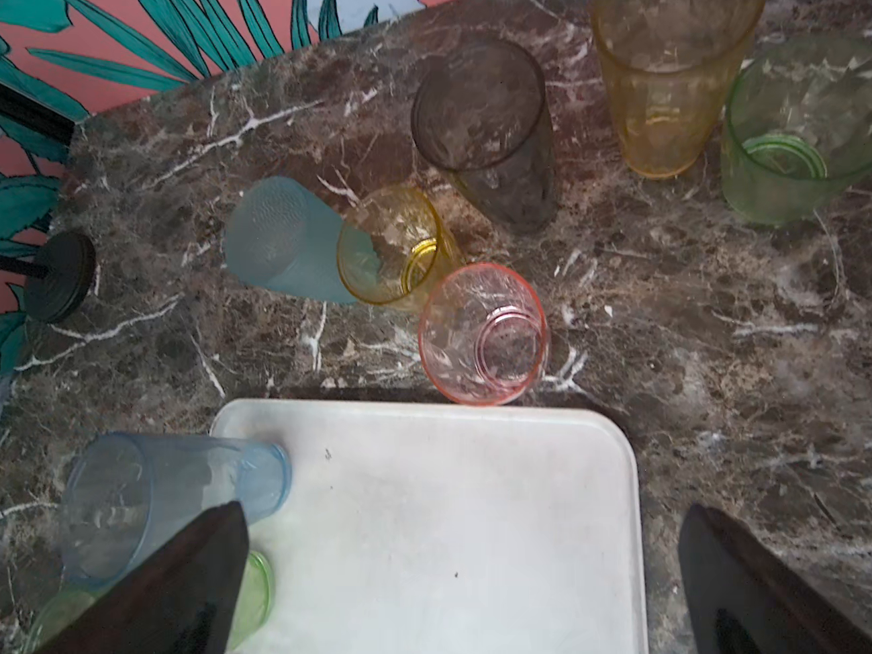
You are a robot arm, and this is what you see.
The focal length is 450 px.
Input: Estimate the camera's range to the frosted teal tumbler at column 283, row 229. I need it in centimeters. Tell me briefly.
Output: 33.0cm, roughly.
Input: Before approaching the tray at column 448, row 542, how far must I move horizontally and vertically to be lined up, in centimeters? Tell me briefly.
Output: Shift 0.9cm to the left and 23.6cm down.
Input: Looking down the gripper's axis, how far ahead of the tips is the tray at column 448, row 542, in centimeters? Tell me briefly.
Output: Approximately 15.8cm.
